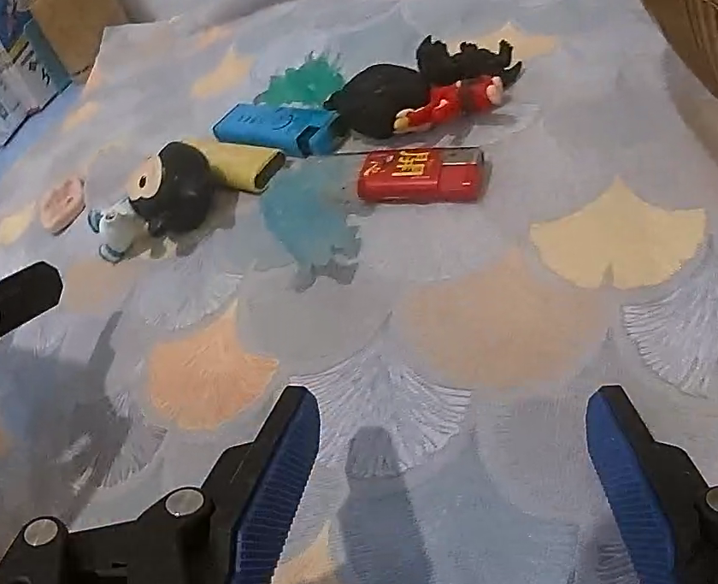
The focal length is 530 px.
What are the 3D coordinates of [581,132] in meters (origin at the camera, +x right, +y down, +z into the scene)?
(0.085, -0.061, 0.184)

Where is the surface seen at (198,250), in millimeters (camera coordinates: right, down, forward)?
(-70, -17, 222)

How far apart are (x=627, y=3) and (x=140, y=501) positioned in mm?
325

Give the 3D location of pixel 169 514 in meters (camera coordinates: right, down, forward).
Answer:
(-0.032, 0.036, 0.077)

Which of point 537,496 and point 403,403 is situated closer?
point 537,496

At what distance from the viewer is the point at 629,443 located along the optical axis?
0.085m

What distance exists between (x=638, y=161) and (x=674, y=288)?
0.190ft

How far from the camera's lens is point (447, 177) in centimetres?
18.1

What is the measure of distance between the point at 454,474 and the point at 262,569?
6.3 centimetres

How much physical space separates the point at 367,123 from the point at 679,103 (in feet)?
0.425

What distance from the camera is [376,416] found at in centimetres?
14.5

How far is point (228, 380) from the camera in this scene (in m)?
0.172

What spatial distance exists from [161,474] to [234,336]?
0.181 feet

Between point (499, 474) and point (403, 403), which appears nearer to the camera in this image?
point (499, 474)

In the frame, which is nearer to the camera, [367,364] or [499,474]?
[499,474]

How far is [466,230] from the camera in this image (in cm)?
17.5

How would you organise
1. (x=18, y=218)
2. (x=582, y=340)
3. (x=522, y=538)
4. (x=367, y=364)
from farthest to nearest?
(x=18, y=218), (x=367, y=364), (x=582, y=340), (x=522, y=538)

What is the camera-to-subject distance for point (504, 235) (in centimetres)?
16.7

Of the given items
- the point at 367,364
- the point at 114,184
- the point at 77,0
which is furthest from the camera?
the point at 77,0

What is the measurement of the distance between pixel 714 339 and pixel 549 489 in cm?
6.0

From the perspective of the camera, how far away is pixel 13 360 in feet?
0.754

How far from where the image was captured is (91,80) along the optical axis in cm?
47.8

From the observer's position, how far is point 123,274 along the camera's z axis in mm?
234
